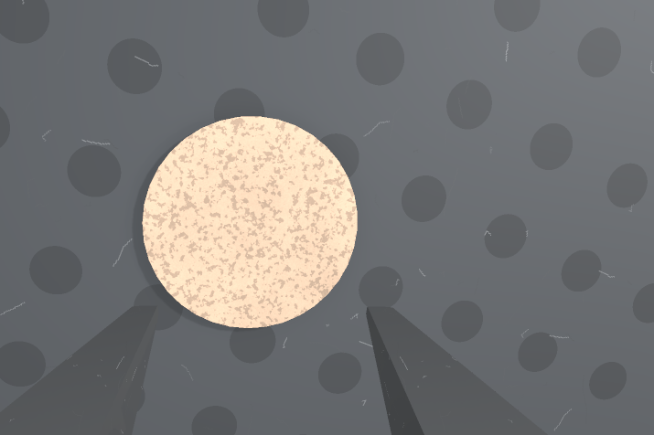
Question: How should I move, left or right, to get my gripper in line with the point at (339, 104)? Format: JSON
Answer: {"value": "right"}

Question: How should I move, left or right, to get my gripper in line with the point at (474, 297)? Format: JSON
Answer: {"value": "right"}

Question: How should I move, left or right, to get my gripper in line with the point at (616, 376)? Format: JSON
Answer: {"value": "right"}

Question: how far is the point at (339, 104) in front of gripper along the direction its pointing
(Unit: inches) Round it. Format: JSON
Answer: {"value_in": 4}

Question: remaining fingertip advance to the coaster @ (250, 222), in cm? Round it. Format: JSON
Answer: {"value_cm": 7}

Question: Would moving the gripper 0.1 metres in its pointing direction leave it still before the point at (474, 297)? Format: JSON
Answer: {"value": false}

